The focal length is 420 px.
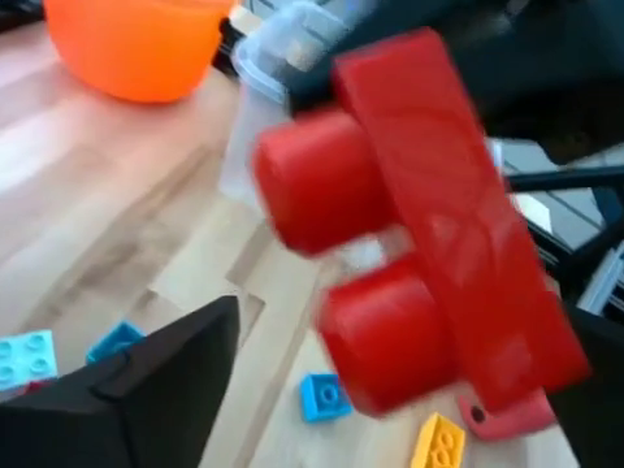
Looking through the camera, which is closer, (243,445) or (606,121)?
(606,121)

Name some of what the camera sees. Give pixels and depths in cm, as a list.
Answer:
- red plastic two-stud brick [423, 228]: 6.7 cm

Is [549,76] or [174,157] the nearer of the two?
[549,76]

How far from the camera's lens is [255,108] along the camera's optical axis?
1.120ft

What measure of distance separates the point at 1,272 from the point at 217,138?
0.245 metres

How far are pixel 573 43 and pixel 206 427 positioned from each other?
10.4 centimetres

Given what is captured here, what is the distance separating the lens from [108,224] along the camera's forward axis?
360 mm

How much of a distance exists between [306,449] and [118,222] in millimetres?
238

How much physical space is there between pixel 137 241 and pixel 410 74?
0.337 m

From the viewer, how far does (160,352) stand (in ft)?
0.245

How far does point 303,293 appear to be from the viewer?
397mm

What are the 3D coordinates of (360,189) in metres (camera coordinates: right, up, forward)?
(0.008, 0.007, 0.069)

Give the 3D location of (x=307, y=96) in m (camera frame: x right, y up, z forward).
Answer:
(-0.001, 0.025, 0.079)

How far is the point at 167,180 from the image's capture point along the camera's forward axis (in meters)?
0.413

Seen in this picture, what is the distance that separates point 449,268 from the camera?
6.6 cm

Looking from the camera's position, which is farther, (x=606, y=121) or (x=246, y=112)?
(x=246, y=112)

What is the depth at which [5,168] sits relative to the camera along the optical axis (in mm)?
354

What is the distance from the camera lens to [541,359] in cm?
6.4
